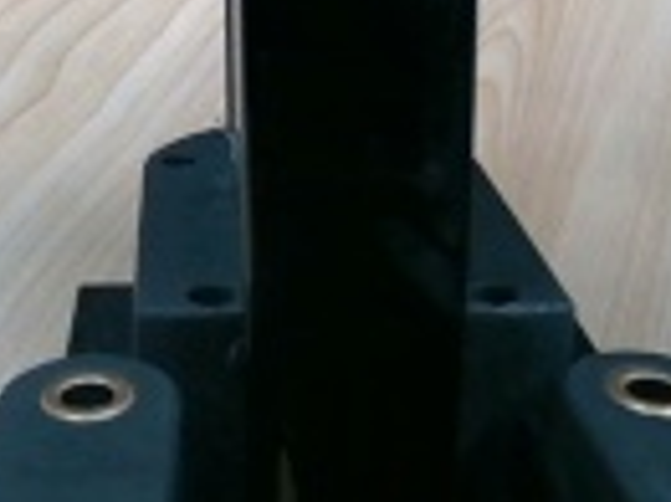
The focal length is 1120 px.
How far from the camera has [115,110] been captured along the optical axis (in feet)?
1.020

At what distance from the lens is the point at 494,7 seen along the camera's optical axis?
16.19 inches

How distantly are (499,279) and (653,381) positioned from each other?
0.015 meters

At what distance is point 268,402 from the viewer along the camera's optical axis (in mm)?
73

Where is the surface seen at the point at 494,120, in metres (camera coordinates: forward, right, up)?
(0.353, 0.048, 0.041)

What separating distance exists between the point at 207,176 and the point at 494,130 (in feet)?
0.795

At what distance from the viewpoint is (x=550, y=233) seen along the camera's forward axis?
0.314 metres

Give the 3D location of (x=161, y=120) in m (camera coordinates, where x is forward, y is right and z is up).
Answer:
(0.313, -0.050, 0.037)

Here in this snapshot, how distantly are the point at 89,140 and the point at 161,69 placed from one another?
0.045 metres

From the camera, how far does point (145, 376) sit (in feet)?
0.257

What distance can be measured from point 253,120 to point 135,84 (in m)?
0.265

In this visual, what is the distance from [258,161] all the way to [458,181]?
0.50 inches

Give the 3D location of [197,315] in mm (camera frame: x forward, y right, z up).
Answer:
(86, -11, -5)

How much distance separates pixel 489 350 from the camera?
0.086 metres

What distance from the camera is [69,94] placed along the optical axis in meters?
0.312

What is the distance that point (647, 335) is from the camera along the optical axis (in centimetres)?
29.0

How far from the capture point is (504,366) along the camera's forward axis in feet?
0.284
